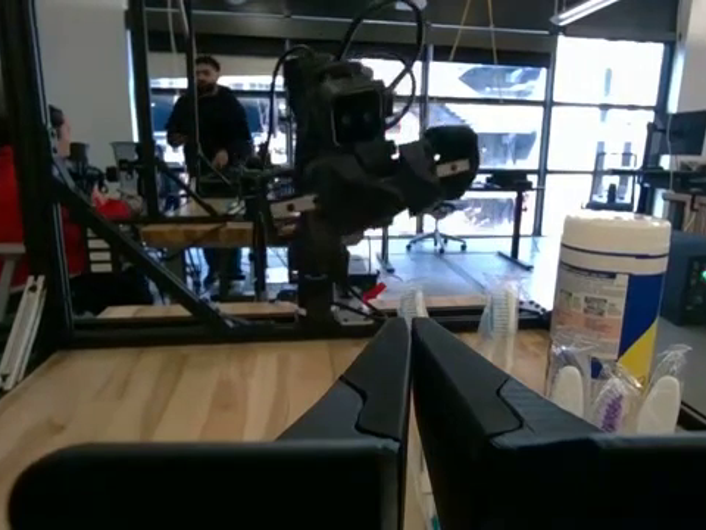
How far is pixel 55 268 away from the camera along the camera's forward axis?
2.099 ft

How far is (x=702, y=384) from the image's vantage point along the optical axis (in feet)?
7.396

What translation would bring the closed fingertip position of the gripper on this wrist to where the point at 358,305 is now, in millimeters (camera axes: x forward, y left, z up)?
(647, 6, -46)

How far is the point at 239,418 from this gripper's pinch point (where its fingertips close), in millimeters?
444

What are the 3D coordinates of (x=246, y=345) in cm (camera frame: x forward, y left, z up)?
(68.2, 14.9, -11.2)

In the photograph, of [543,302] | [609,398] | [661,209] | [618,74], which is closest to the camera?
[609,398]

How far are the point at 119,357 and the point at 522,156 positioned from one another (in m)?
4.595

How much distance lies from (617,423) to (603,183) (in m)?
4.969

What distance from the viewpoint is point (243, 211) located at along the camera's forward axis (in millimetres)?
1784

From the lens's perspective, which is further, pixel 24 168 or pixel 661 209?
pixel 661 209

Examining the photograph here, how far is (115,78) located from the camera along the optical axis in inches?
132.69

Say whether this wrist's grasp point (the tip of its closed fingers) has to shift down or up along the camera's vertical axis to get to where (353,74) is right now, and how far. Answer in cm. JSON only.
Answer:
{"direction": "up", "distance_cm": 16.9}

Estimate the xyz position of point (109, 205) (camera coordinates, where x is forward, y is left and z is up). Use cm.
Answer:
(174.8, 87.1, 21.5)

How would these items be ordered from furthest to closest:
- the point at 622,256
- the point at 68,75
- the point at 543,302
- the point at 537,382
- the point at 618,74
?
the point at 618,74, the point at 68,75, the point at 543,302, the point at 537,382, the point at 622,256

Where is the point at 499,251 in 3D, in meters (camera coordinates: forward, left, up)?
(4.651, -1.443, 0.139)

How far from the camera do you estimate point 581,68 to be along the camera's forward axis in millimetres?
4376

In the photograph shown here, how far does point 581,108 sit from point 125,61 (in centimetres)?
392.5

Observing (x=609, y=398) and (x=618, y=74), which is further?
(x=618, y=74)

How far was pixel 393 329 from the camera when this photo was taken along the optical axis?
9.8 cm

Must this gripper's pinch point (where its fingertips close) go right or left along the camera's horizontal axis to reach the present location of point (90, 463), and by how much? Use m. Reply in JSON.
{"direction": "left", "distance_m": 0.034}

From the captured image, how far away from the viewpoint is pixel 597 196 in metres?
4.573

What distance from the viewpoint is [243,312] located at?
0.755m

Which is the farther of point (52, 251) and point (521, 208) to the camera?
point (521, 208)

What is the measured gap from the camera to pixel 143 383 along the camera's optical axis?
1.889 ft

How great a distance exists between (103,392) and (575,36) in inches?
195.17

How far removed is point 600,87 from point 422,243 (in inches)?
87.94

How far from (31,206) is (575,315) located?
66.2 centimetres
